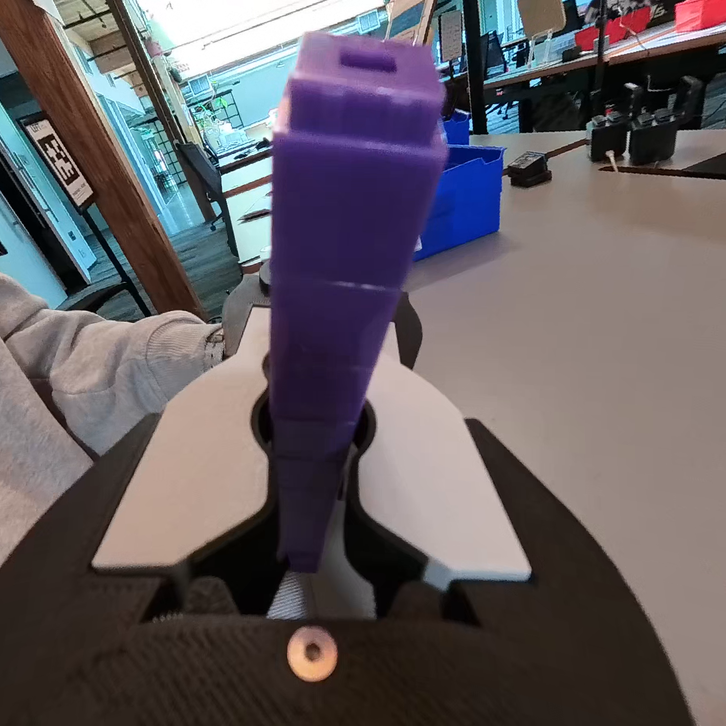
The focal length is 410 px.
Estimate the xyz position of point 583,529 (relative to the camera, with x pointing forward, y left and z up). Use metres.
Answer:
(0.076, -0.037, -0.029)

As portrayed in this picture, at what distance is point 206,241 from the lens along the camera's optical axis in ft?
15.279

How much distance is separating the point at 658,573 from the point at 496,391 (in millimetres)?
149

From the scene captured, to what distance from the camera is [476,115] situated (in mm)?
1597

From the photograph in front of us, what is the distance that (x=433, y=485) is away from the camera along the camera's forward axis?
0.081 meters

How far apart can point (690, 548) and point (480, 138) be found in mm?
1209

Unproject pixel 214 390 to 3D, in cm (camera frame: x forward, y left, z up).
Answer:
(9.9, 3.8, -0.7)

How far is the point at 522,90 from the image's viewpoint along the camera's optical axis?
2.663 m

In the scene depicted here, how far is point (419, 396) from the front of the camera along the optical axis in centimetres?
10.6

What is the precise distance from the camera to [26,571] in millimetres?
56

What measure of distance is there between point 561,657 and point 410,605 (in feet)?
0.065

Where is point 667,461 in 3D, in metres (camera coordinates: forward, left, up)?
(0.249, -0.164, -0.054)

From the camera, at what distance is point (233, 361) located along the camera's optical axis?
0.111 meters

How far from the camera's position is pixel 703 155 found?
62.7 centimetres

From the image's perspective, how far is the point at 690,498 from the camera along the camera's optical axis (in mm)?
229
